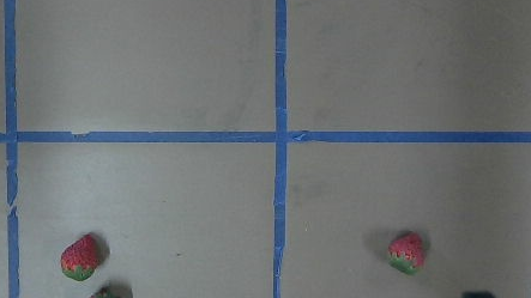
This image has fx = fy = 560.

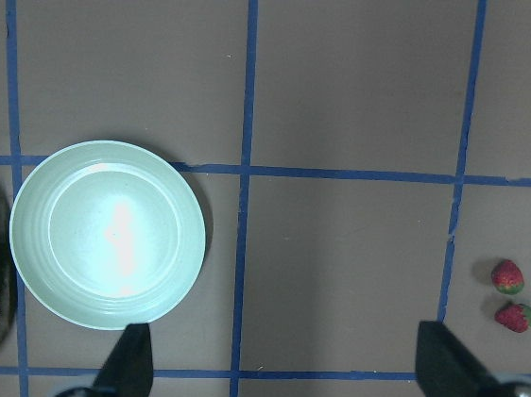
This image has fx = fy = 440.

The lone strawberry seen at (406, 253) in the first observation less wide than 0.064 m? yep
